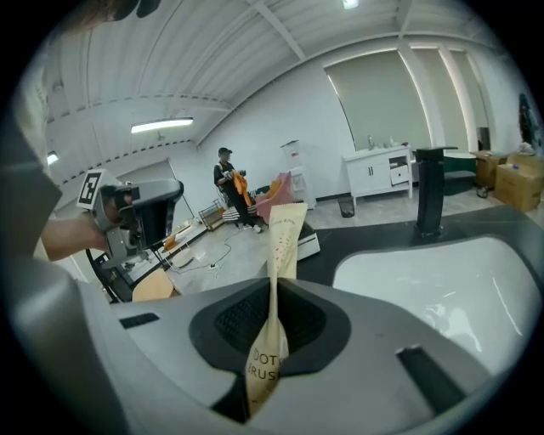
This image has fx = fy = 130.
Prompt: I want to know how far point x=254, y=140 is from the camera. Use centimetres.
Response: 276.5

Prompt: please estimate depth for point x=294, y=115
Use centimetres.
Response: 212.5

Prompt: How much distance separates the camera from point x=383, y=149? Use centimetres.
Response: 136.9

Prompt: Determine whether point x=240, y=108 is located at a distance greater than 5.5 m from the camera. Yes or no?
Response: No.

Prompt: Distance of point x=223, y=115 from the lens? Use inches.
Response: 102.6

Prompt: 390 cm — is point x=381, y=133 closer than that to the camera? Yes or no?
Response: Yes.

